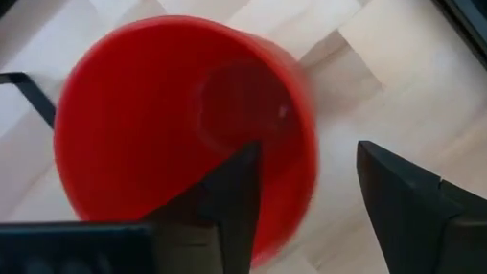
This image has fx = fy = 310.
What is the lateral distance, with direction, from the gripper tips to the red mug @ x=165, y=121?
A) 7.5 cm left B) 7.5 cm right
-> A
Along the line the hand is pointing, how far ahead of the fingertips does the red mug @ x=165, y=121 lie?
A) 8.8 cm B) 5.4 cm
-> B
